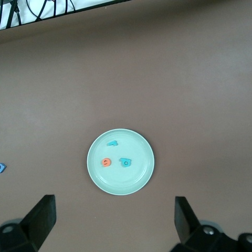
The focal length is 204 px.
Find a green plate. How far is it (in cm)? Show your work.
Location: (118, 184)
Edge pixels: (97, 138), (144, 185)
Apparent size = √((144 - 97)² + (185 - 138)²) = 66 px
Real size ≈ 20.1 cm
Distance from the camera = focal length · real size / apparent size = 204 · 20.1 / 66 = 62.1 cm
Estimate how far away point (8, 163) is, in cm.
62.1
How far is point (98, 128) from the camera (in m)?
0.623
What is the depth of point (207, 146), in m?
0.630
